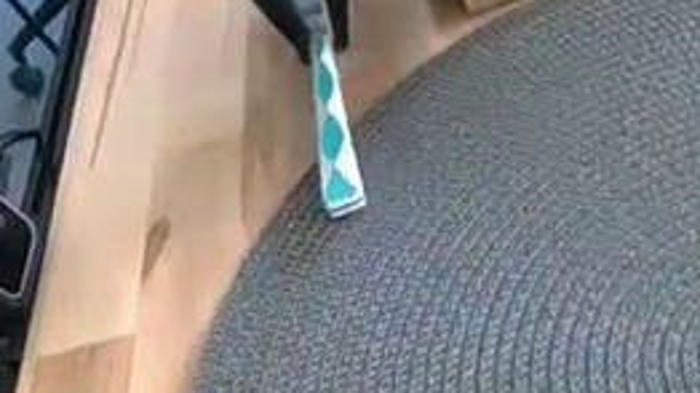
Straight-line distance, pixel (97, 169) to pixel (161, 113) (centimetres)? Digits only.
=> 4.0
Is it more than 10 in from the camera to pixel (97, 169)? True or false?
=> True.
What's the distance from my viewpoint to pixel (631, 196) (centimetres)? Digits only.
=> 28.6
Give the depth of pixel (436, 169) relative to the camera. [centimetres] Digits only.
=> 32.6
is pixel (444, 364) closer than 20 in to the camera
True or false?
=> True.
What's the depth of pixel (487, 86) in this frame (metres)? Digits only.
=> 0.345
